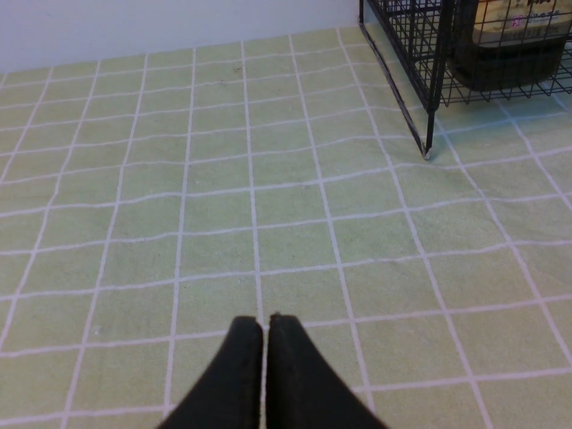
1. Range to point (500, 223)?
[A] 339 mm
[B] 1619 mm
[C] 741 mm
[A]
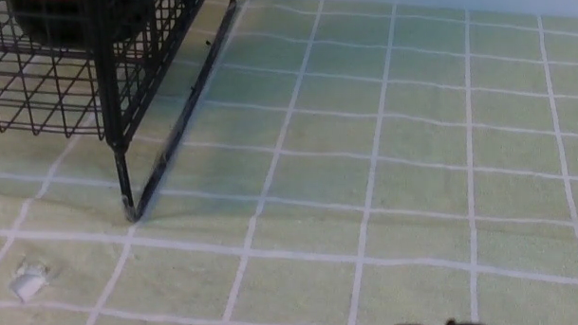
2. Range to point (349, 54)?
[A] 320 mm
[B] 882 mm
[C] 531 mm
[C]
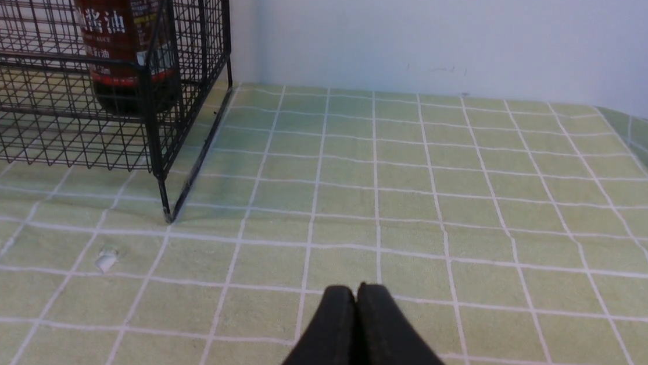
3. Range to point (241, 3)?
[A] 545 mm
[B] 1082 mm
[A]
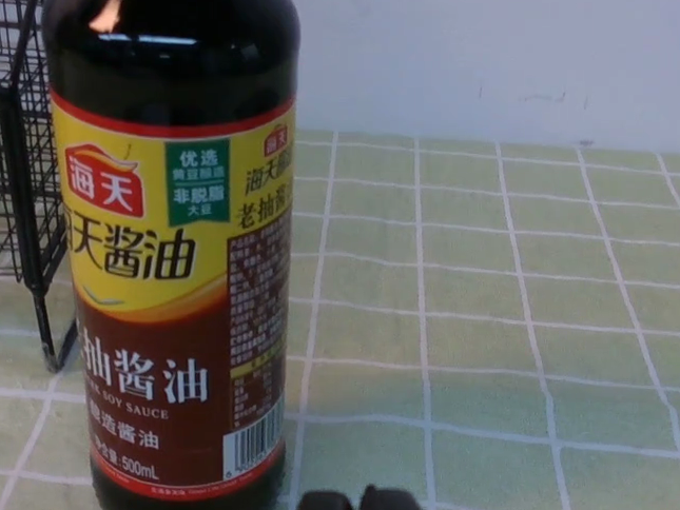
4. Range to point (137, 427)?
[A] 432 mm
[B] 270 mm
[B]
